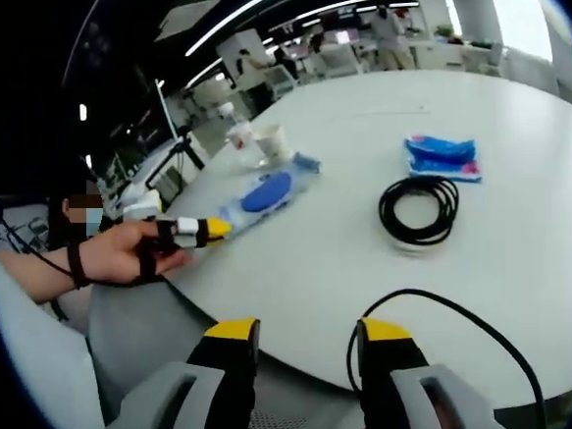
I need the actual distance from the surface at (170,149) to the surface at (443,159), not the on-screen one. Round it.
72 centimeters.
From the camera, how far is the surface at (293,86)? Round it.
252 centimeters.
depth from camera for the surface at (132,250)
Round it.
24 centimeters.
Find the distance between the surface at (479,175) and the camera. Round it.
21 centimeters.
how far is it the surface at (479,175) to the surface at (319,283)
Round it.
29 centimeters.
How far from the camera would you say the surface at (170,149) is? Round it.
58 centimeters.
